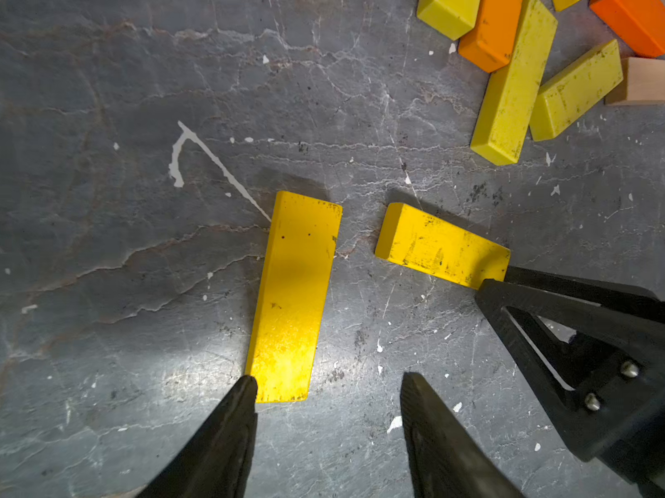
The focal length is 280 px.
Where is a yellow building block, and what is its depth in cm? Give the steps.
Pixel: (512, 90)
Opposite edges: (491, 74), (538, 88)
Size in pixels = √((538 − 491)² + (88 − 74)²) = 49 px
Actual size ≈ 3.1 cm
Distance from the camera = focal length × actual size ÷ size in pixels = 280 × 3.1 ÷ 49 = 17.7 cm
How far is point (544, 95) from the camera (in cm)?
17.8
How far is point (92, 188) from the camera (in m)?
0.11
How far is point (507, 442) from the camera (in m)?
0.22
